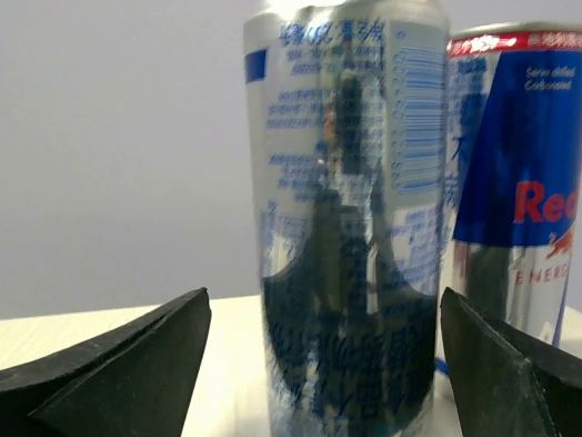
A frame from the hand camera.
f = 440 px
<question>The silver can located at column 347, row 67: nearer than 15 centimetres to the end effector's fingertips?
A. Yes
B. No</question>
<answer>A</answer>
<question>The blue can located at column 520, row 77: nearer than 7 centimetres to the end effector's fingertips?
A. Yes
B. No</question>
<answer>B</answer>
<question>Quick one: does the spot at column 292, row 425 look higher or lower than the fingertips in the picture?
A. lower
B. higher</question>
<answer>A</answer>
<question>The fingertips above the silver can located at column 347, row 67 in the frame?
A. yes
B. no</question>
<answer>B</answer>
